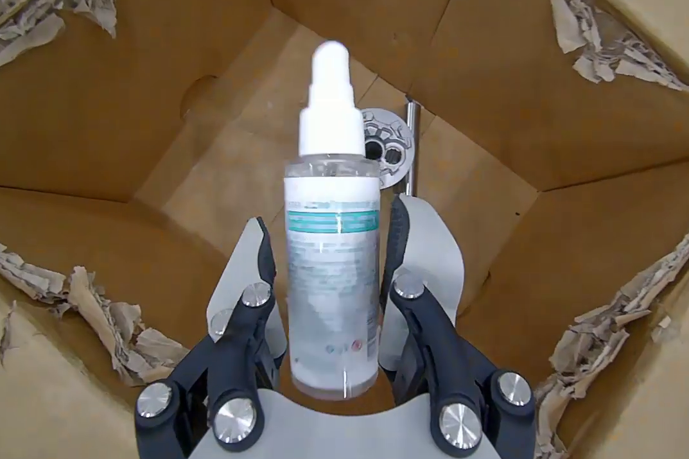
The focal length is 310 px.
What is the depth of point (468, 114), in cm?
23.8
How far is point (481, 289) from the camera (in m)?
0.263
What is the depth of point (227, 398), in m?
0.062
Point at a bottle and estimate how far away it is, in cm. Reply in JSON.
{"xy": [331, 294], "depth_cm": 11.1}
